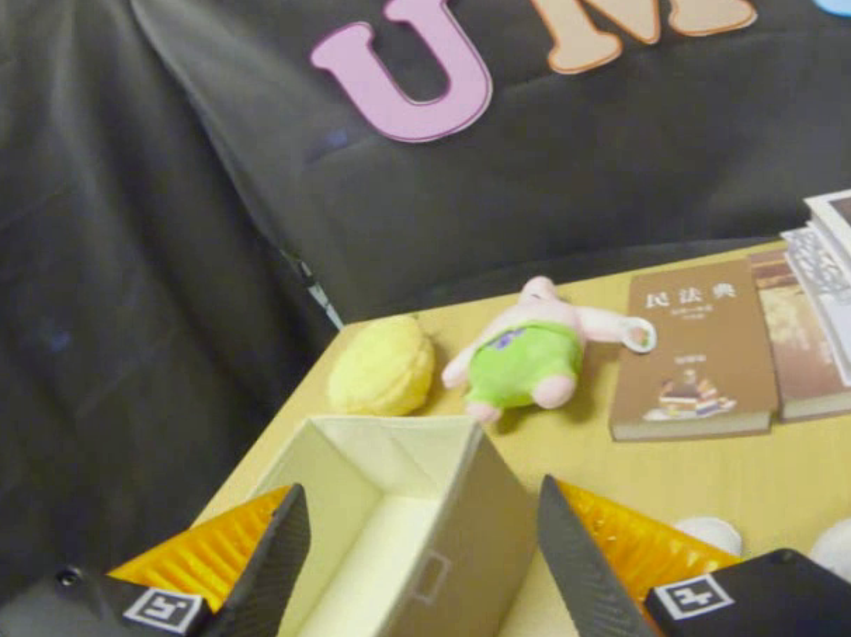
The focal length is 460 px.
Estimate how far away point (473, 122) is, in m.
0.724
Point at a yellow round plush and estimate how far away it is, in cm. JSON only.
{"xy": [379, 380], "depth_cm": 60.0}
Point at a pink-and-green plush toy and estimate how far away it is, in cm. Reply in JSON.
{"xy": [517, 362], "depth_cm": 47.5}
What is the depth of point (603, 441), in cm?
43.8
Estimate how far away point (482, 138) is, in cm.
73.6
